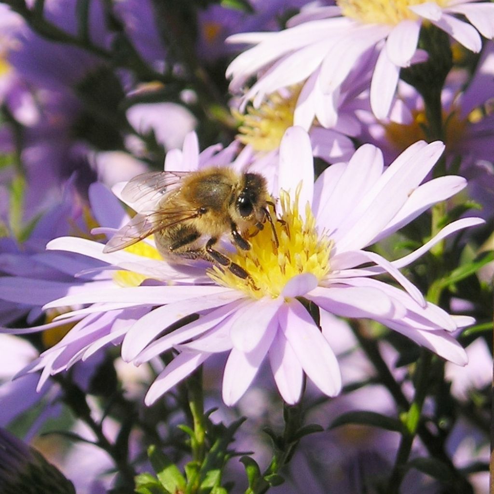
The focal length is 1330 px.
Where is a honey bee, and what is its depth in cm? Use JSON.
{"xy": [196, 212], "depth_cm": 10.8}
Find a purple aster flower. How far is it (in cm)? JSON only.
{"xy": [273, 276], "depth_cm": 10.4}
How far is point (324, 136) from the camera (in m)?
0.113
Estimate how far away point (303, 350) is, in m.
0.089
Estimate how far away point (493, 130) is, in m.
0.117
